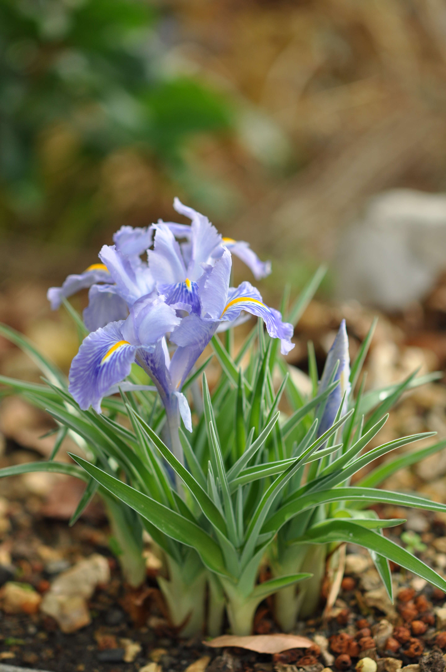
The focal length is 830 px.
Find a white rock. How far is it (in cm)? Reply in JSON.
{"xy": [75, 593], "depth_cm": 32.6}
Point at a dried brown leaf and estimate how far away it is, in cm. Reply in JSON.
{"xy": [262, 642], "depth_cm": 28.5}
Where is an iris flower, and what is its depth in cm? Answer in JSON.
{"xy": [161, 312], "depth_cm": 24.4}
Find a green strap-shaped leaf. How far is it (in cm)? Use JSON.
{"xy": [160, 517], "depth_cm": 26.6}
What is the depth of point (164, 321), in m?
0.242
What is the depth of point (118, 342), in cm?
24.8
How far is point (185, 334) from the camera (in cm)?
25.1
